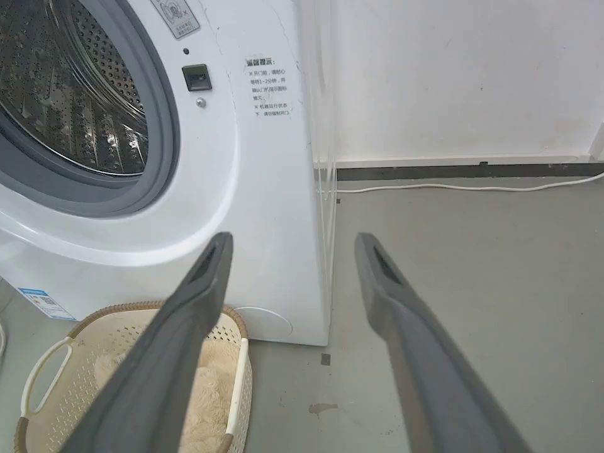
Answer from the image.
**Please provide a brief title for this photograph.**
Laundry Basket Beside a Washing Machine

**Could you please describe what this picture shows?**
The picture shows a white front-loading washing machine with its drum exposed, a light-coloured basket containing a fluffy beige item in front of it, a grey floor with a white cable along the wall, and two dark gripper fingers in the foreground.

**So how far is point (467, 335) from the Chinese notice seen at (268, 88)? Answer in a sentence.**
I get 54.9 cm.

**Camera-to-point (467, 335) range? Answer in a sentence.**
That's 56.4 cm.

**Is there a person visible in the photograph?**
No, there is not.

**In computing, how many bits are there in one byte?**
Eight bits

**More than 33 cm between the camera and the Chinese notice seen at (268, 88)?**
No

